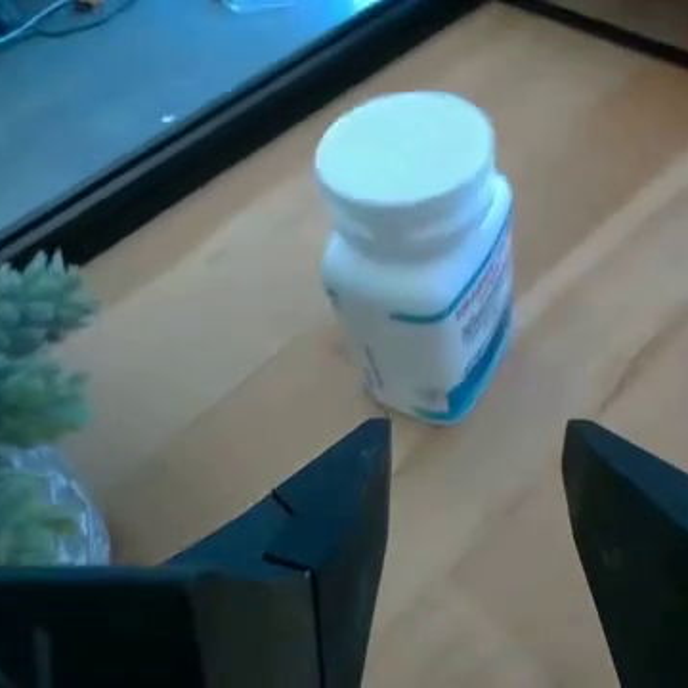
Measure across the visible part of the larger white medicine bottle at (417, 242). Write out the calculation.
Real span ≈ 8.9 cm
Edges: (407, 91), (430, 421)
Span in the image = √((430 − 407)² + (421 − 91)²) = 331 px
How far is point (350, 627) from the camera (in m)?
0.08
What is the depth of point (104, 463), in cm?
19.6
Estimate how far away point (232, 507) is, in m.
0.18
